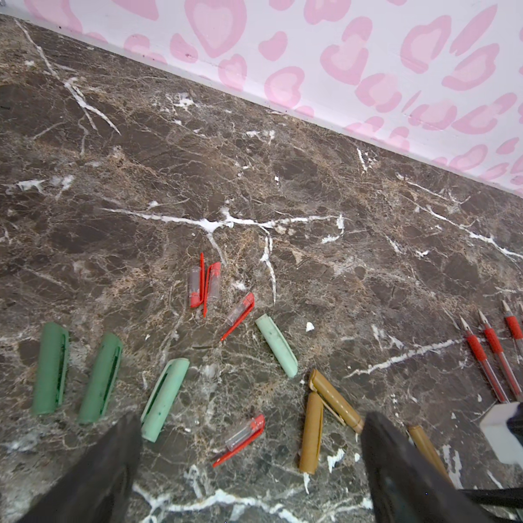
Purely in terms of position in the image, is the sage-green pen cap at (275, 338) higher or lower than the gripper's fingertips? The sage-green pen cap at (275, 338) is higher in the image.
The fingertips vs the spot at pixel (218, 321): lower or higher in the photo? The fingertips are lower in the photo.
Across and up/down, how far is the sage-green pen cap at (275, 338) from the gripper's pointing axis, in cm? Shift 2.1 cm right and 9.6 cm down.
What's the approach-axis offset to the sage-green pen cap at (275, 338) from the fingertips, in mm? 150 mm from the fingertips.
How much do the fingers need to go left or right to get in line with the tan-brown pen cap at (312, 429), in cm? Best guess: 5.2 cm right.
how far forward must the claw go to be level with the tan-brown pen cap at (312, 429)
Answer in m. Approximately 0.102 m.
